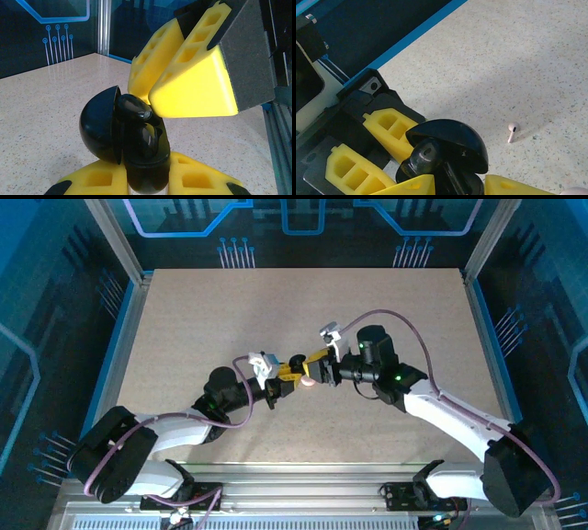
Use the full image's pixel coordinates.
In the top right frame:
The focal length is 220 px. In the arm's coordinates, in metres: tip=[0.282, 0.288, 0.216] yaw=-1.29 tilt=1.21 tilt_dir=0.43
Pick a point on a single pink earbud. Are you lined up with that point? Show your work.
Single pink earbud: pixel (512, 131)
Spot straight below the gripper: (462, 188)
Gap right in the image ≈ 0.009 m
Gap up in the image ≈ 0.145 m
Image right, in the arm's axes = (cos(yaw), sin(yaw)) = (cos(-1.29), sin(-1.29)) = (0.277, -0.961)
Image up, in the arm's axes = (-sin(yaw), cos(yaw)) = (0.961, 0.277)
Move = gap right · image right + gap up · image up = 0.009 · (0.277, -0.961) + 0.145 · (0.961, 0.277) = (0.142, 0.032) m
Goal = tip + move = (0.282, 0.288) + (0.142, 0.032) = (0.424, 0.320) m
Length of the move = √(0.142² + 0.032²) = 0.146 m
Lined up (within 0.02 m)? 0.146 ≥ 0.02, so no
